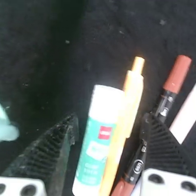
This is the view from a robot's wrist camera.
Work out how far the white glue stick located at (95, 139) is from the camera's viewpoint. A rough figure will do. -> approx. 0.12 metres
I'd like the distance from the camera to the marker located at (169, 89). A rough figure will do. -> approx. 0.13 metres
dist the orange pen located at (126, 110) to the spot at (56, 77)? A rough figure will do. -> approx. 0.05 metres
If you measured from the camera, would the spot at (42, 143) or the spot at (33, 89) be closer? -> the spot at (42, 143)
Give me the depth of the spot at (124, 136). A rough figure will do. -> approx. 0.13 metres
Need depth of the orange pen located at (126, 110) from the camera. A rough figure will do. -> approx. 0.12 metres
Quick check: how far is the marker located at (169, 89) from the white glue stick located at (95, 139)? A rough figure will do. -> approx. 0.06 metres
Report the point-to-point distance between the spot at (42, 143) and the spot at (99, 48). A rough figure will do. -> approx. 0.07 metres
